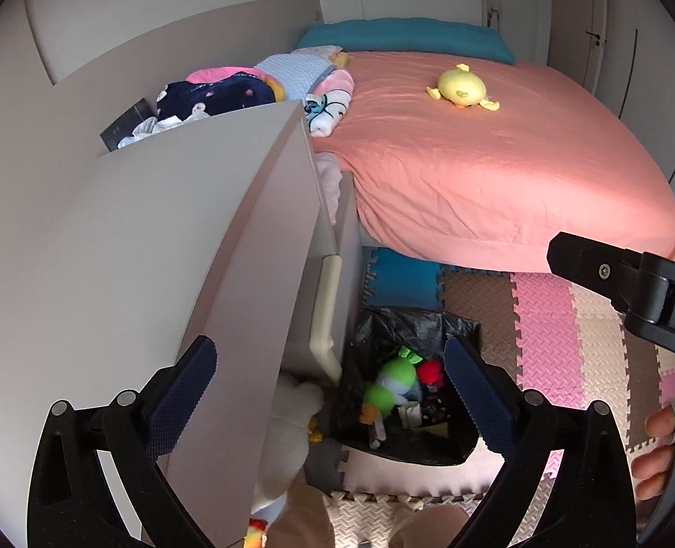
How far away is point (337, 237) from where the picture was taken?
1.959 feet

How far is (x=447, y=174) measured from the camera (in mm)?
661

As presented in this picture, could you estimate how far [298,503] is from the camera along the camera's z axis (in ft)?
1.87

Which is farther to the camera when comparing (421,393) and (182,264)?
(421,393)

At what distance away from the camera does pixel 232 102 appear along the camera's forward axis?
1.523 feet

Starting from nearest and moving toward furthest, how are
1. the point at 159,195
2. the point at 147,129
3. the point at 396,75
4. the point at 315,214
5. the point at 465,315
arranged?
the point at 159,195 < the point at 315,214 < the point at 147,129 < the point at 465,315 < the point at 396,75

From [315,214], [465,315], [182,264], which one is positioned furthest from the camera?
[465,315]

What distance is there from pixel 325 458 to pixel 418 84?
140.0 centimetres

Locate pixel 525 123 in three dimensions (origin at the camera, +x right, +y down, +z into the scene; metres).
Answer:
(0.674, -0.530, 0.719)

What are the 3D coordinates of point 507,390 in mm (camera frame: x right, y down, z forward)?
(55, 38, 73)

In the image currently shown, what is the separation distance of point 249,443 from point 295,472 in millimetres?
535

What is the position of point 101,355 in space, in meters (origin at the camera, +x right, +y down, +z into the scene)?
(-0.170, 0.060, 0.142)

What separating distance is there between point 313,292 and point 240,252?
324 mm

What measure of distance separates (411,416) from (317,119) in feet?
2.81

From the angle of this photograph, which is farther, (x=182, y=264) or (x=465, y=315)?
(x=465, y=315)

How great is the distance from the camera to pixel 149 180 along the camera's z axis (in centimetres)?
26.0

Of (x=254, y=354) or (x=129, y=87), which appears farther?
(x=129, y=87)

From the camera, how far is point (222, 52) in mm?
726

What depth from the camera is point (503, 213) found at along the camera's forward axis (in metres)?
0.70

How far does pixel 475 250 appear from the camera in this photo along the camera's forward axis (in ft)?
2.75

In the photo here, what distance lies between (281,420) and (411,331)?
0.40 m

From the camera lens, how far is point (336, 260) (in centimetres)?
55.3

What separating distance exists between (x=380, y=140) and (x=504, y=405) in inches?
29.46
